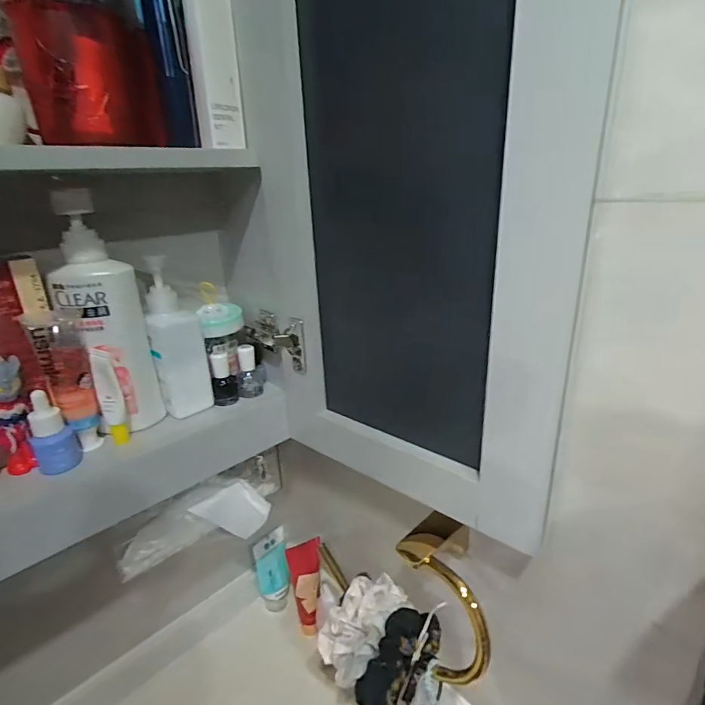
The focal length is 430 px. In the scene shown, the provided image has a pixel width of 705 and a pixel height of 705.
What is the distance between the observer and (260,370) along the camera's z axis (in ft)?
1.753

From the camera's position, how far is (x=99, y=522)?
408 millimetres

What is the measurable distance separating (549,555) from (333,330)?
0.294 meters

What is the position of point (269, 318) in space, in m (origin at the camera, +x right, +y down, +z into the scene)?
(-0.098, -0.040, 0.509)

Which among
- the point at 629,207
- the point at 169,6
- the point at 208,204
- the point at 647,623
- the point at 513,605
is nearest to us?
the point at 629,207

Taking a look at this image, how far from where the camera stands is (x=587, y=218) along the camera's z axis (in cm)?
27.2

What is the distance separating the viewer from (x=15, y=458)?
384mm

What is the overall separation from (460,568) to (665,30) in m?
0.467

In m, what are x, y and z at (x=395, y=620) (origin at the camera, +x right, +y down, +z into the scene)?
(0.043, 0.271, 0.438)

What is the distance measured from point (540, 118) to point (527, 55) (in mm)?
35

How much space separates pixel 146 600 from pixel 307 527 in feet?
0.835

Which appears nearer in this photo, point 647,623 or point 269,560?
point 647,623

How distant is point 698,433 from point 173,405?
456 mm

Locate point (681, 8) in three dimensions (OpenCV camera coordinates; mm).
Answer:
(166, -173, 219)

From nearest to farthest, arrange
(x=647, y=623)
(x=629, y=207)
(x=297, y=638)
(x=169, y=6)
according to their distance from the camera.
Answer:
(x=629, y=207)
(x=647, y=623)
(x=169, y=6)
(x=297, y=638)

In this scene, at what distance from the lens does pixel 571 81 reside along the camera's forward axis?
9.87 inches

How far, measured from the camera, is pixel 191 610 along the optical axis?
647mm

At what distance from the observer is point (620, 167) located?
0.840ft

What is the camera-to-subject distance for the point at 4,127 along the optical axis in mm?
352

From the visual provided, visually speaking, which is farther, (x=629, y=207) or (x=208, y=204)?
(x=208, y=204)

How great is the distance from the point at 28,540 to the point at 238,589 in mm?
401

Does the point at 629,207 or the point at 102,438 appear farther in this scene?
the point at 102,438

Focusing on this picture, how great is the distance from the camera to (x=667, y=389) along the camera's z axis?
0.920 ft
